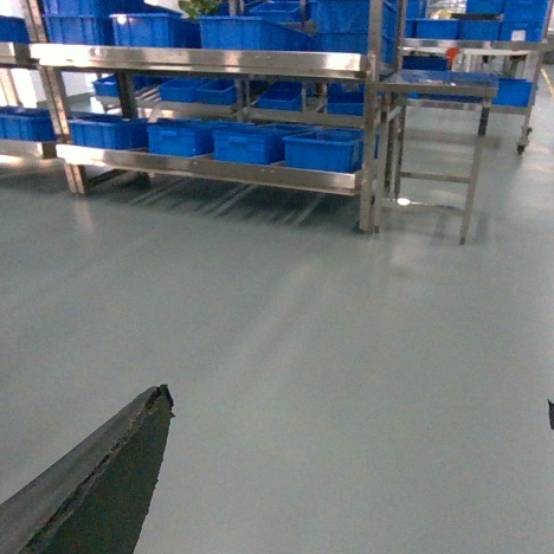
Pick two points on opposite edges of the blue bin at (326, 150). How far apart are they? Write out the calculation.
True span ~ 40.0 cm
Edge pixels: (285, 150), (362, 150)
Span in pixels = 362 - 285 = 77 px
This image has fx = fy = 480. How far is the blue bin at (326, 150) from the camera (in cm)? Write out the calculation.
Distance from the camera = focal length * true span / span in pixels = 480 * 40.0 / 77 = 249.4 cm
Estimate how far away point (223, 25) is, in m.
2.256
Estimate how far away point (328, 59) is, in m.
2.108
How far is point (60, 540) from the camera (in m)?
0.064
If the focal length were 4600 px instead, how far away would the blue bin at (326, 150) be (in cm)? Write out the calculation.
Distance from the camera = focal length * true span / span in pixels = 4600 * 40.0 / 77 = 2389.6 cm
